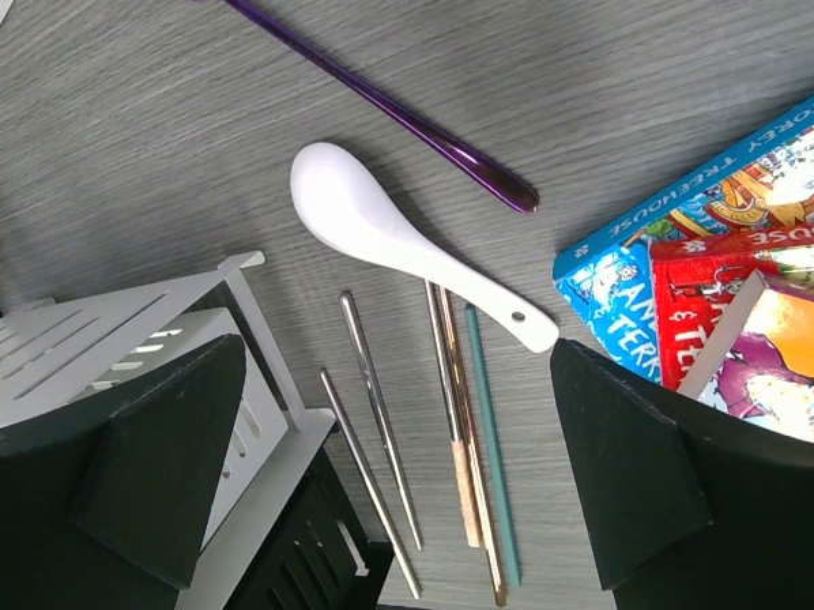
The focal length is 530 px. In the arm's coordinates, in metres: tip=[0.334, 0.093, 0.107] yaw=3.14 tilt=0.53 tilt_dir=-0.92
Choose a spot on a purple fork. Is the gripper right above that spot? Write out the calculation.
Purple fork: pixel (492, 174)
Going straight down, the gripper lands at: (471, 234)
Error right in the picture ~ 0.007 m
Error up in the picture ~ 0.027 m
Picture right, in the arm's axes = (cos(yaw), sin(yaw)) = (cos(3.14), sin(3.14)) = (-1.000, 0.002)
Picture up, in the arm's axes = (-sin(yaw), cos(yaw)) = (-0.002, -1.000)
Move = error right * picture right + error up * picture up = 0.007 * (-1.000, 0.002) + 0.027 * (-0.002, -1.000) = (-0.007, -0.027) m
Goal = tip + move = (0.334, 0.093) + (-0.007, -0.027) = (0.327, 0.066) m
Length of the move = sqrt((-0.007)**2 + (-0.027)**2) = 0.028 m
Lined up (within 0.02 m)? 0.028 >= 0.02, so no
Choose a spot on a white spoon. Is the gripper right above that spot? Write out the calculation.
White spoon: pixel (340, 202)
Going straight down, the gripper lands at: (471, 234)
Error right in the picture ~ -0.051 m
Error up in the picture ~ 0.014 m
Picture right, in the arm's axes = (cos(yaw), sin(yaw)) = (cos(3.14), sin(3.14)) = (-1.000, 0.002)
Picture up, in the arm's axes = (-sin(yaw), cos(yaw)) = (-0.002, -1.000)
Move = error right * picture right + error up * picture up = -0.051 * (-1.000, 0.002) + 0.014 * (-0.002, -1.000) = (0.051, -0.014) m
Goal = tip + move = (0.334, 0.093) + (0.051, -0.014) = (0.385, 0.079) m
Length of the move = sqrt(0.051**2 + (-0.014)**2) = 0.053 m
Lined up (within 0.02 m)? 0.053 >= 0.02, so no
